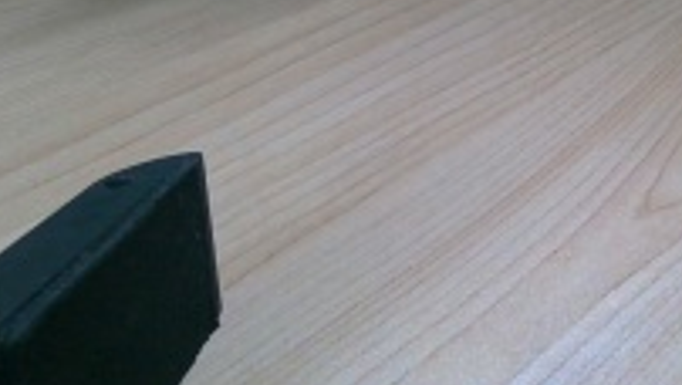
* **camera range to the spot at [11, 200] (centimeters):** 22.0
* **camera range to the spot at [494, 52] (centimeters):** 25.5
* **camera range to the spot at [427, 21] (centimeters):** 27.0
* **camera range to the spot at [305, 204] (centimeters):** 21.0
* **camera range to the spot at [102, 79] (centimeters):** 25.7
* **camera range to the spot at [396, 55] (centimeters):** 25.7
